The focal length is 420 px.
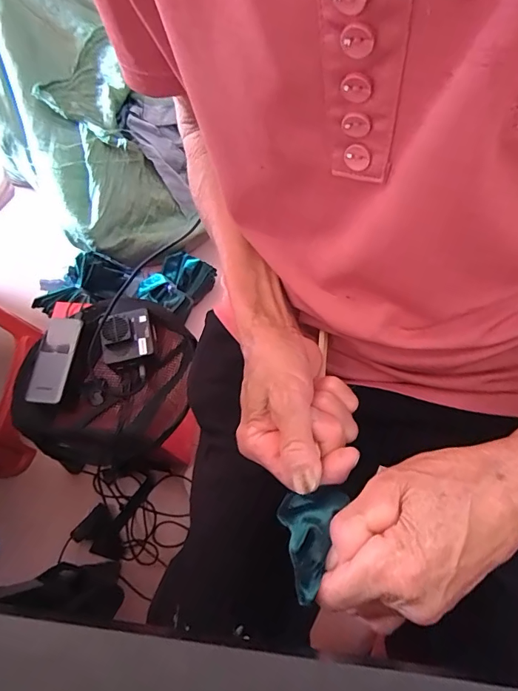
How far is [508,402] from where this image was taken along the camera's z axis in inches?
13.02

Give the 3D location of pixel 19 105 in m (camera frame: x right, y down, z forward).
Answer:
(-0.544, -0.546, 0.951)

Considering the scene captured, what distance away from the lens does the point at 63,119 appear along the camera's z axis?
979 millimetres

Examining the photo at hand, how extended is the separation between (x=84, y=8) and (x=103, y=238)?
582 millimetres

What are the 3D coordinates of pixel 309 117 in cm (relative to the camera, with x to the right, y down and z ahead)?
(2.3, -10.4, 19.1)

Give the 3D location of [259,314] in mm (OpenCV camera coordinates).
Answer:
(0, -22, 293)

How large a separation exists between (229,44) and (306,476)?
217 millimetres

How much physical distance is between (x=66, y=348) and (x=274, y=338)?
0.445m

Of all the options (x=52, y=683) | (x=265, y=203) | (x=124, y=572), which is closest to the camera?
(x=265, y=203)

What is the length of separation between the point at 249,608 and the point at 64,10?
51.00 inches

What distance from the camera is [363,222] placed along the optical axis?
0.225 metres

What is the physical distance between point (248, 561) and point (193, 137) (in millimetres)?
354

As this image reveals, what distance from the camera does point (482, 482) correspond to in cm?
19.6

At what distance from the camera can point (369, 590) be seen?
0.632 ft

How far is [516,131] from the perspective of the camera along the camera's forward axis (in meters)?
0.157

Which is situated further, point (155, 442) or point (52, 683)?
point (155, 442)

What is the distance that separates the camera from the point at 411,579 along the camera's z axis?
18.2cm

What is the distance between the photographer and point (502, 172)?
0.172 m

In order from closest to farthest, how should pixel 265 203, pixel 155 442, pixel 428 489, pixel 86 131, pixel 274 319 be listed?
pixel 428 489
pixel 265 203
pixel 274 319
pixel 155 442
pixel 86 131

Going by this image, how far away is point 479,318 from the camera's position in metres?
0.279

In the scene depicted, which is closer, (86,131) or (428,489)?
(428,489)

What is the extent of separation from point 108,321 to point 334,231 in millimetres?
445

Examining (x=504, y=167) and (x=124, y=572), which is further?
(x=124, y=572)
